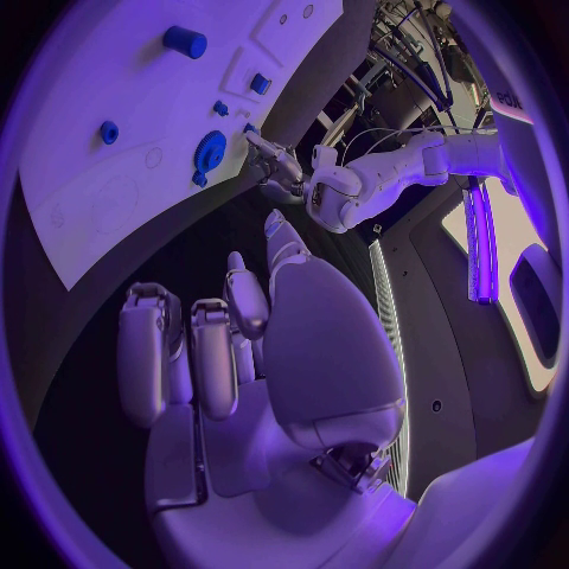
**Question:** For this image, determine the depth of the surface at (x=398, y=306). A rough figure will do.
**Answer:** Approx. 5 ft

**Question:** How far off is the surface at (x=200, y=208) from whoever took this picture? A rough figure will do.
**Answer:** Approx. 1 ft

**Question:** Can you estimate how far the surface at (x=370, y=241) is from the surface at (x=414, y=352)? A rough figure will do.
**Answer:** Approx. 7 ft

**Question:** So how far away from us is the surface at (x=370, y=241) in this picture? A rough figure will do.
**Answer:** Approx. 9 ft

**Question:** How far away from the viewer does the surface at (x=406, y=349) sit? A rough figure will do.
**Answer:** Approx. 4 ft

